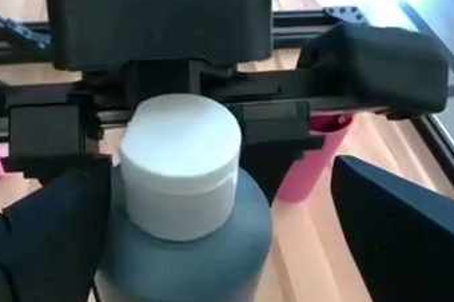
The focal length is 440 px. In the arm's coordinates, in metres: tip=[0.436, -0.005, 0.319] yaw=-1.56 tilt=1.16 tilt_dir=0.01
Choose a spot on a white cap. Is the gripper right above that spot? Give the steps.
White cap: at (176, 169)
Going straight down, the gripper lands at: (233, 178)
Error right in the image ≈ -0.013 m
Error up in the image ≈ -0.013 m (as if seen from straight overhead; perspective puts the point's pixel above the landing spot)
Image right, in the arm's axes = (cos(yaw), sin(yaw)) = (cos(-1.56), sin(-1.56)) = (0.011, -1.000)
Image up, in the arm's axes = (-sin(yaw), cos(yaw)) = (1.000, 0.011)
Move = error right × image right + error up × image up = -0.013 × (0.011, -1.000) + (-0.013) × (1.000, 0.011) = (-0.013, 0.013) m
New position = tip + move = (0.436, -0.005) + (-0.013, 0.013) = (0.423, 0.008) m
Length of the move = √((-0.013)² + 0.013²) = 0.018 m
Lined up (within 0.02 m)? 0.018 < 0.02, so yes
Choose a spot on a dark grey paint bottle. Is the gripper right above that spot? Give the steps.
Dark grey paint bottle: at (172, 267)
Going straight down, the gripper lands at: (233, 178)
Error right in the image ≈ -0.014 m
Error up in the image ≈ -0.022 m
Image right, in the arm's axes = (cos(yaw), sin(yaw)) = (cos(-1.56), sin(-1.56)) = (0.011, -1.000)
Image up, in the arm's axes = (-sin(yaw), cos(yaw)) = (1.000, 0.011)
Move = error right × image right + error up × image up = -0.014 × (0.011, -1.000) + (-0.022) × (1.000, 0.011) = (-0.022, 0.014) m
New position = tip + move = (0.436, -0.005) + (-0.022, 0.014) = (0.414, 0.009) m
Length of the move = √((-0.022)² + 0.014²) = 0.026 m
Lined up (within 0.02 m)? 0.026 ≥ 0.02, so no
